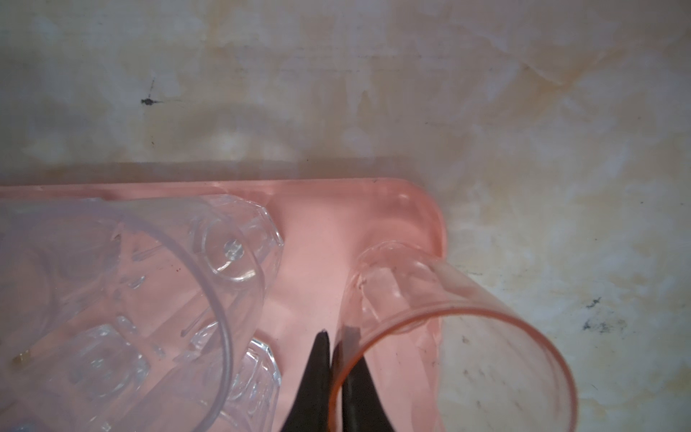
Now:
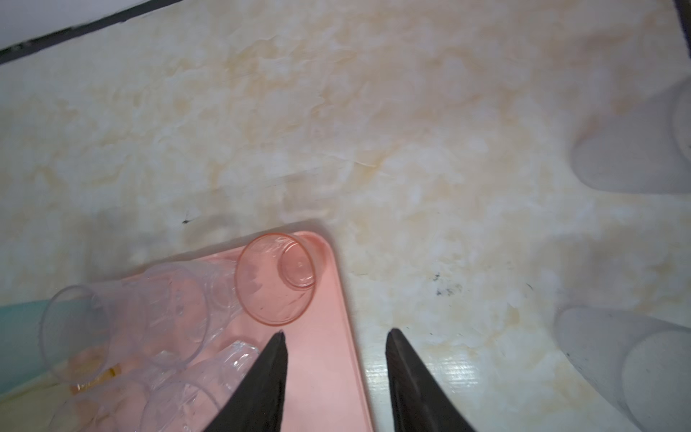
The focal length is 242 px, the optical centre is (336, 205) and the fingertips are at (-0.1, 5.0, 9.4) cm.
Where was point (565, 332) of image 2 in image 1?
out of view
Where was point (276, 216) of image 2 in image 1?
[340, 135]
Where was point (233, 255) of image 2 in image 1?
[251, 191]
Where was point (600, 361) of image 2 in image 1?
out of view
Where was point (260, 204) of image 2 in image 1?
[310, 102]
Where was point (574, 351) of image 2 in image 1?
out of view
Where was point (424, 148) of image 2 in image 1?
[668, 72]
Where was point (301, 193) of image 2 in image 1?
[400, 102]
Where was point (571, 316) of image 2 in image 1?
out of view
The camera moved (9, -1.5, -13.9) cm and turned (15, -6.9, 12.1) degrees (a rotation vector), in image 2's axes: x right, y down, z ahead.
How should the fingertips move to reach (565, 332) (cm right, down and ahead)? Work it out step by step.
In image 1: out of view, so can't triangulate
Depth by eye ≈ 22.3 cm
Right of the camera ≈ 21.2 cm
Down from the camera ≈ 11.0 cm
Offset = (right, down, depth) − fingertips = (21.2, 11.0, 22.3) − (-0.1, 5.0, 9.4) = (21.3, 6.0, 12.9) cm
Would closing now pinch that exact spot? no
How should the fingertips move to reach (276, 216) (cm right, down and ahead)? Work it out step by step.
In image 1: (340, 135)
Lens distortion: small
With the camera's turn undone = (340, 135) rotated by (-15, 6.9, -12.1) degrees = (361, 197)
Parallax in x = 361 − 276 = 85 px
Pixels from centre = 361 − 336 = 25 px
Depth = (focal length × move right − pixels from centre × move ahead) ÷ parallax = (242 × 9 − 25 × (-13.9)) ÷ 85 = (2178 − (-347.5)) ÷ 85 = 2525.5 ÷ 85 = 29.7 cm
Right of the camera = (x − centre x) × depth ÷ focal length = (276 − 336) × 29.7 ÷ 242 = -7.4 cm
Down from the camera = (y − centre y) × depth ÷ focal length = (216 − 205) × 29.7 ÷ 242 = 1.3 cm
Offset = (right, down, depth) − fingertips = (-7.4, 1.3, 29.7) − (-0.1, 5.0, 9.4) = (-7.3, -3.7, 20.3) cm
Would closing now pinch that exact spot? no
